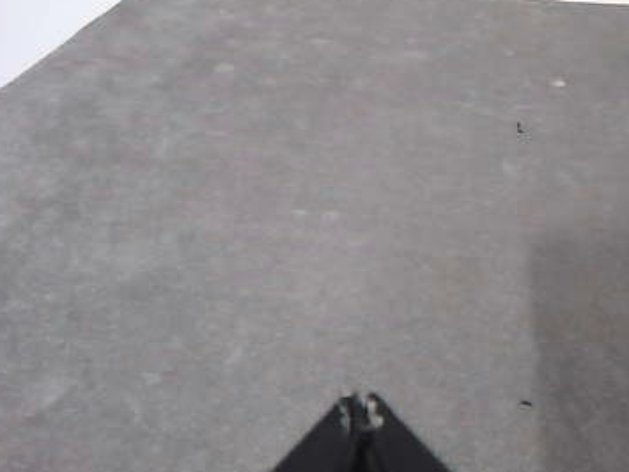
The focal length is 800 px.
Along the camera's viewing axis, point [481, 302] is 35 cm out.
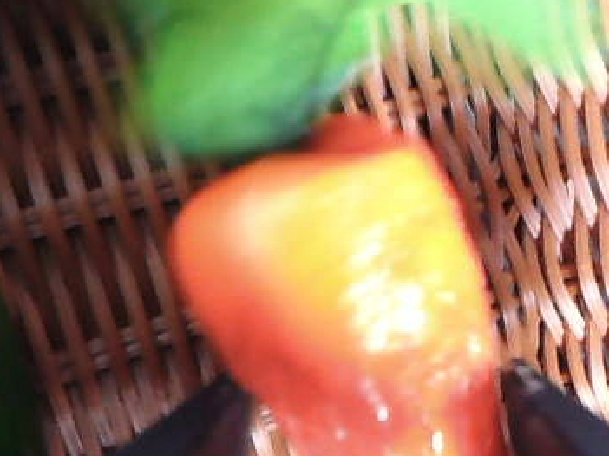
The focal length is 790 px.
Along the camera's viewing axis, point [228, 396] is 11 cm out.
